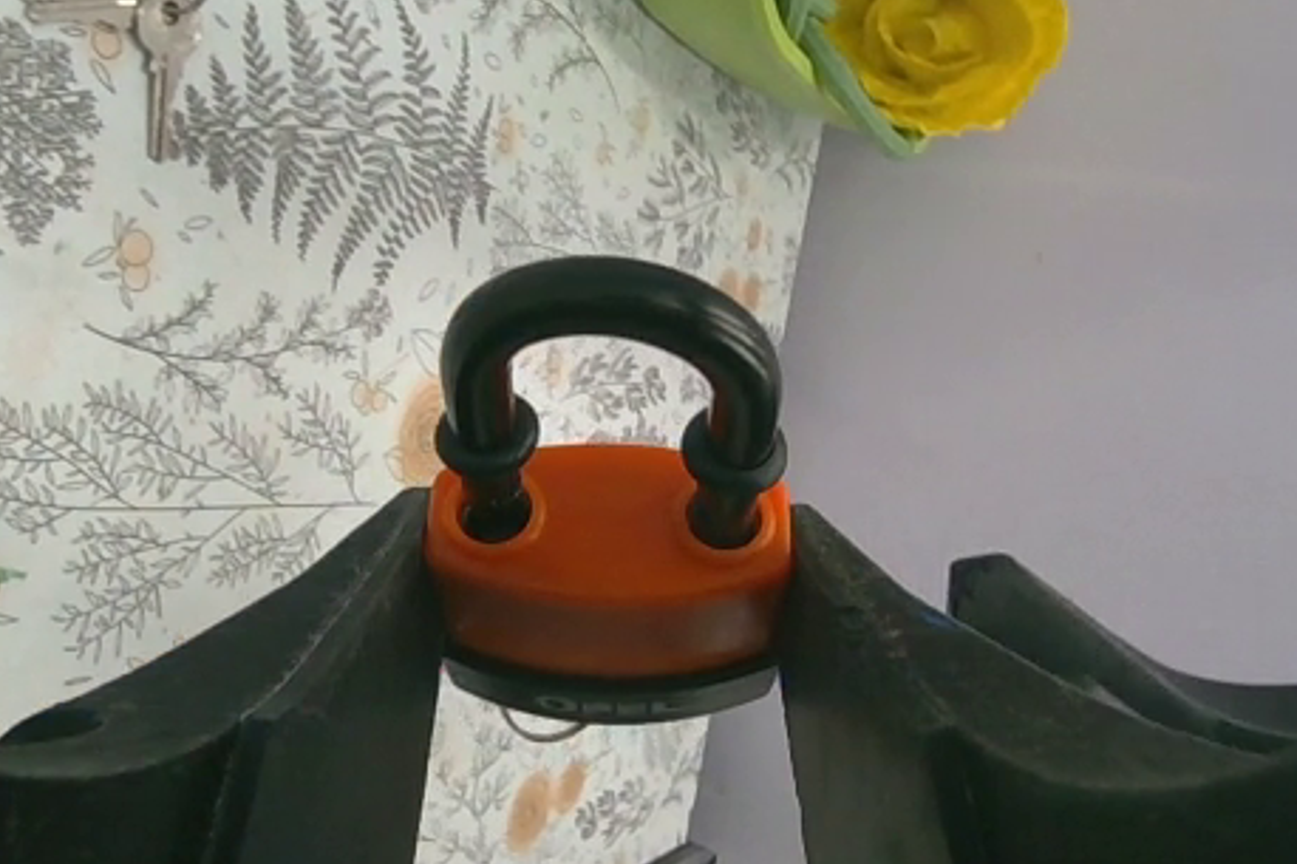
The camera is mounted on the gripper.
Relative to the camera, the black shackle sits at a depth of 9.3 centimeters.
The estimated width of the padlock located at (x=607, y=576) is 4.1 centimeters.
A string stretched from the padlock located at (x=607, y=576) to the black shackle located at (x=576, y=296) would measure 4.1 centimeters.
